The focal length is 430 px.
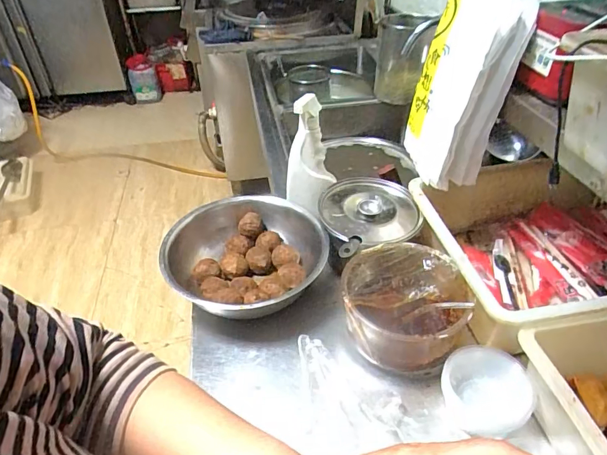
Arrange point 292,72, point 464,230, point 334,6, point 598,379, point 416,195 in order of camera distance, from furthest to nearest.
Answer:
point 334,6 > point 292,72 > point 464,230 > point 416,195 > point 598,379

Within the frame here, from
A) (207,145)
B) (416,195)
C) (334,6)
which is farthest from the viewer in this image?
(207,145)

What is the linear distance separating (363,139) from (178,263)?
2.858ft

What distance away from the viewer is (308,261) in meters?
0.778

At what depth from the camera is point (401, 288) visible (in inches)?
25.19

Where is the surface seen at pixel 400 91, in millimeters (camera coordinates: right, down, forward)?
(302, -424, 1346)

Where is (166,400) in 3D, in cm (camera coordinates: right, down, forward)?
(-9.3, 11.7, 29.3)

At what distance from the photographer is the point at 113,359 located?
0.314 meters

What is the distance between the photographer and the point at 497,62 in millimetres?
562

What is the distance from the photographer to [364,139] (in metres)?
1.411

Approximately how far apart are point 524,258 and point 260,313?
0.471 m

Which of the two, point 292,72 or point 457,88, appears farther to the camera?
point 292,72

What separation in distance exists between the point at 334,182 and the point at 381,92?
2.373ft

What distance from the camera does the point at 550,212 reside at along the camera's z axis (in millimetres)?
813

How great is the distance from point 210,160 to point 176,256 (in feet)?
6.335

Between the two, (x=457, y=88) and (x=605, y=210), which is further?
(x=605, y=210)

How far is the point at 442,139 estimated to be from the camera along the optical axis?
0.714m

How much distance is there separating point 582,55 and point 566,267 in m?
0.418

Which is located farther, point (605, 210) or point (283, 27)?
point (283, 27)

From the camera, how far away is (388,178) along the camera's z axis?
82.0 cm

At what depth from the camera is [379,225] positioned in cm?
70.6

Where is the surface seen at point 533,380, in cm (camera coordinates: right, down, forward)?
(27.7, 18.5, 52.4)

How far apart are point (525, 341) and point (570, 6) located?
1.459 feet
